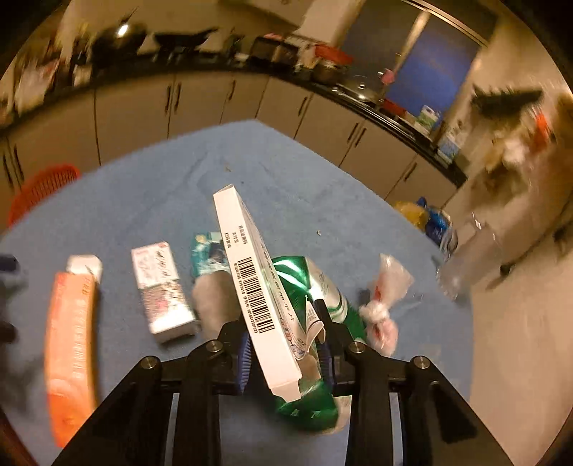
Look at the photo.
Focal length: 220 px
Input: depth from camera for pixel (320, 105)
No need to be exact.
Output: 46 inches
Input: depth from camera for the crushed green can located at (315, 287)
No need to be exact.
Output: 7 inches
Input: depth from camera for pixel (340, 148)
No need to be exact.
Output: 50 inches
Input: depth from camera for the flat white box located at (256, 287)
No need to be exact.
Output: 4 inches
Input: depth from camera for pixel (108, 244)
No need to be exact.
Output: 7 inches
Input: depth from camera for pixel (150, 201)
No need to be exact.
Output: 9 inches
